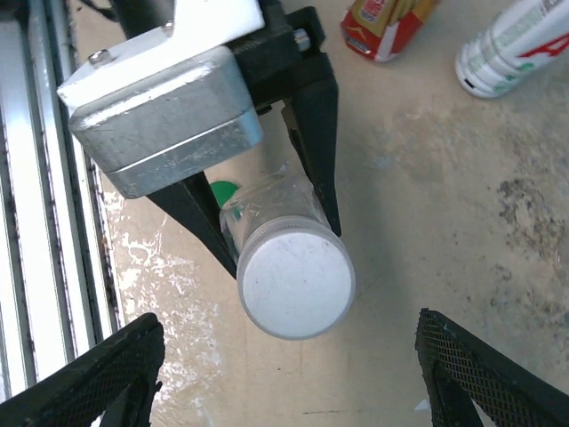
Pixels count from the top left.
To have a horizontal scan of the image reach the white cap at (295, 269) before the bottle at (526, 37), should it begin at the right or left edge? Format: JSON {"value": "left"}
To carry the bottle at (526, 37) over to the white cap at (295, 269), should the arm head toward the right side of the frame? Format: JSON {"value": "no"}
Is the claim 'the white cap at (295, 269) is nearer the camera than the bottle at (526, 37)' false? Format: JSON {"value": "no"}
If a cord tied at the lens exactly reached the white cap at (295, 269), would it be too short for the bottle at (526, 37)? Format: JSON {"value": "yes"}
